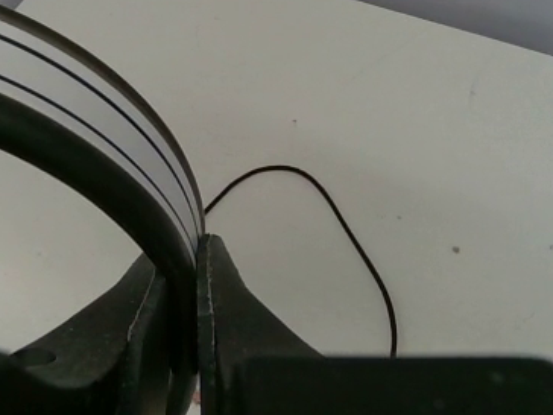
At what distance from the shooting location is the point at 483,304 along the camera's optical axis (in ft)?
1.648

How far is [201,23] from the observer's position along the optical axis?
0.730 m

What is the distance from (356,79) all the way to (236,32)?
170 mm

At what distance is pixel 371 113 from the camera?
23.96 inches

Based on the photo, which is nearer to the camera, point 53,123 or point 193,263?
point 53,123

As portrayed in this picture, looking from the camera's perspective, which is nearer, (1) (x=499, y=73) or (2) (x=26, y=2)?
(1) (x=499, y=73)

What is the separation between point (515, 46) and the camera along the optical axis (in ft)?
1.969

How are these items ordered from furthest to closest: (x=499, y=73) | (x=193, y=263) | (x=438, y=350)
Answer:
(x=499, y=73), (x=438, y=350), (x=193, y=263)

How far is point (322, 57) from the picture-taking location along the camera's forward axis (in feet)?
2.154

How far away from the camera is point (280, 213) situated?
0.584 metres

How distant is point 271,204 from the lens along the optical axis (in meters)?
0.591

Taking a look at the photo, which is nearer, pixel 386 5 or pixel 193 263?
pixel 193 263

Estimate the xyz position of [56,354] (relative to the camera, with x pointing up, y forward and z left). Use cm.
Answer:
(-1.8, 7.2, 2.7)

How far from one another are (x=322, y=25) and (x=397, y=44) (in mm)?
92

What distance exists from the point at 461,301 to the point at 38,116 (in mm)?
465

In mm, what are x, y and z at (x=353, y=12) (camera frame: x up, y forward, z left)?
(219, 672, -85)

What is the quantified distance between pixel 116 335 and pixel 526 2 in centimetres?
57.9

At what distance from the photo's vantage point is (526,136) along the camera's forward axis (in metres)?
0.557

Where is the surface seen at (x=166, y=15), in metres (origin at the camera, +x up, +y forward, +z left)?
(0.249, 0.752, 0.143)

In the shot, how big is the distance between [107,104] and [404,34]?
0.581 metres

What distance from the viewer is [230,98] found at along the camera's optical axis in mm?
665

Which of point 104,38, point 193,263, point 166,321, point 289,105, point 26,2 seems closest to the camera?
point 166,321

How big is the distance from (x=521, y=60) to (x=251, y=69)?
10.94 inches
